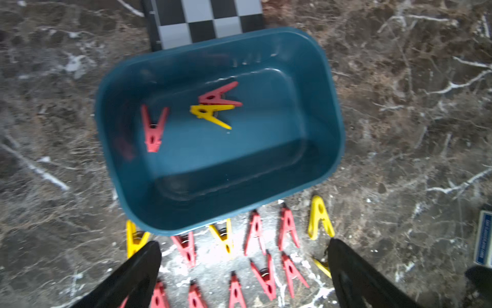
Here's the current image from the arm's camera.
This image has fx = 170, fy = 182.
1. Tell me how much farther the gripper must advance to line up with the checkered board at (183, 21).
To be level with the checkered board at (183, 21), the gripper must still advance 18.4 cm.
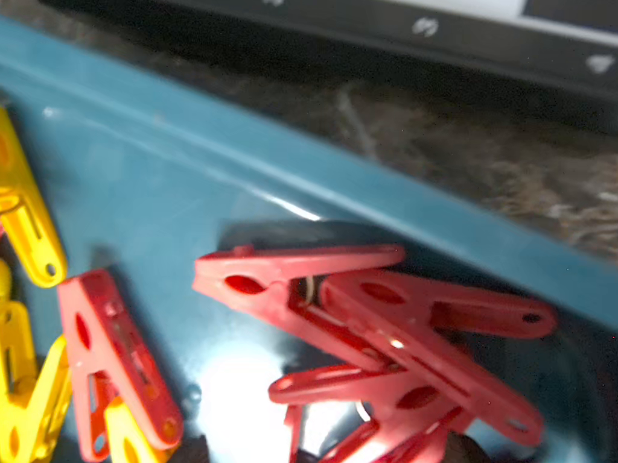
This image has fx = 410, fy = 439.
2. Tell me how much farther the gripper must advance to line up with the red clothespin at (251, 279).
To be level with the red clothespin at (251, 279), the gripper must still advance 2.9 cm.
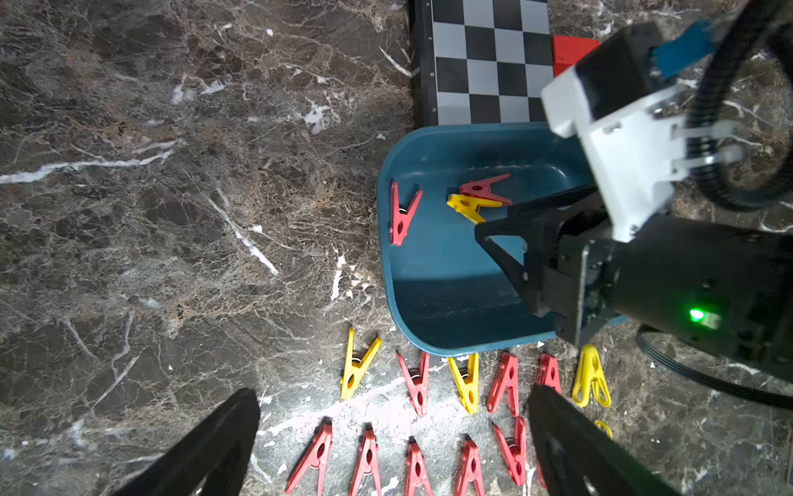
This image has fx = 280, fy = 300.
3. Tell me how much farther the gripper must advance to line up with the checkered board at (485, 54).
To be level with the checkered board at (485, 54), the gripper must still advance 25.7 cm.
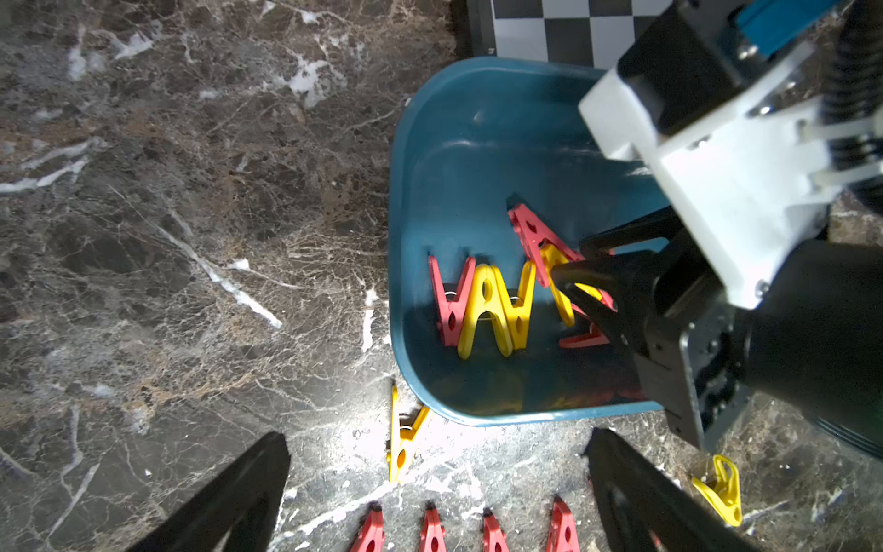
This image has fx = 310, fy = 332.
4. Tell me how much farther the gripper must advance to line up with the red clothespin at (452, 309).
To be level with the red clothespin at (452, 309), the gripper must still advance 10.3 cm.
